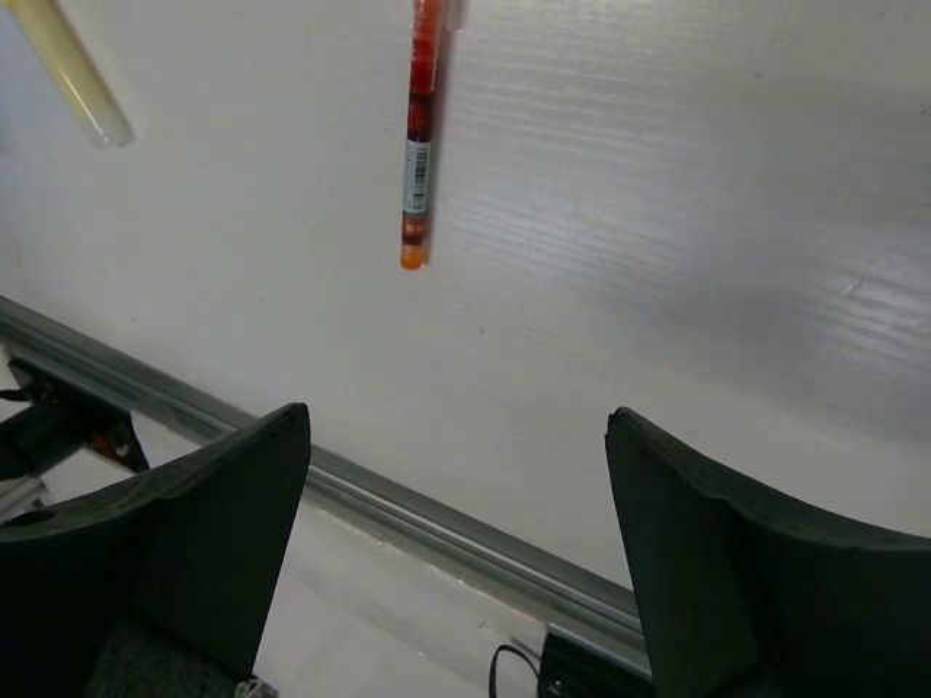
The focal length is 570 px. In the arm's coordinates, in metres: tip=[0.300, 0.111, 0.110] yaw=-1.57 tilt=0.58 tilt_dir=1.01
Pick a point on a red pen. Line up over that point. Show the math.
Red pen: pixel (418, 202)
Where the gripper would land: (586, 276)
Gap right in the image ≈ -0.070 m
Gap up in the image ≈ 0.020 m
Image right, in the arm's axes = (cos(yaw), sin(yaw)) = (cos(-1.57), sin(-1.57)) = (0.001, -1.000)
Image up, in the arm's axes = (-sin(yaw), cos(yaw)) = (1.000, 0.001)
Move = gap right × image right + gap up × image up = -0.070 × (0.001, -1.000) + 0.020 × (1.000, 0.001) = (0.020, 0.070) m
Goal = tip + move = (0.300, 0.111) + (0.020, 0.070) = (0.320, 0.181) m
Length of the move = √(0.020² + 0.070²) = 0.073 m
Lined up already (within 0.02 m)? 0.073 ≥ 0.02, so no
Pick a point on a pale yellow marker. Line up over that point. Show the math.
Pale yellow marker: pixel (47, 28)
Where the gripper would land: (586, 276)
Gap right in the image ≈ -0.289 m
Gap up in the image ≈ 0.077 m
Image right, in the arm's axes = (cos(yaw), sin(yaw)) = (cos(-1.57), sin(-1.57)) = (0.001, -1.000)
Image up, in the arm's axes = (-sin(yaw), cos(yaw)) = (1.000, 0.001)
Move = gap right × image right + gap up × image up = -0.289 × (0.001, -1.000) + 0.077 × (1.000, 0.001) = (0.077, 0.289) m
Goal = tip + move = (0.300, 0.111) + (0.077, 0.289) = (0.377, 0.400) m
Length of the move = √(0.077² + 0.289²) = 0.299 m
Lined up already (within 0.02 m)? 0.299 ≥ 0.02, so no
